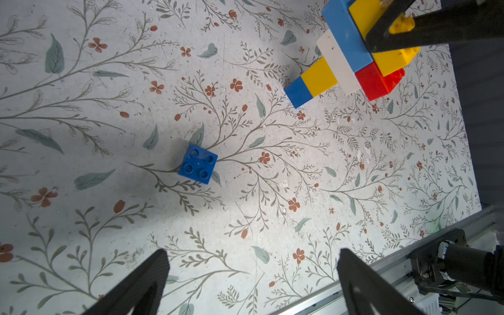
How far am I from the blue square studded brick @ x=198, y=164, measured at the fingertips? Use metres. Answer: 0.111m
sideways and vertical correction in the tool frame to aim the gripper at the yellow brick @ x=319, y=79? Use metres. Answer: 0.082m right, 0.071m up
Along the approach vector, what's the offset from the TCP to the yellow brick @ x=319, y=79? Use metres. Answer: 0.166m
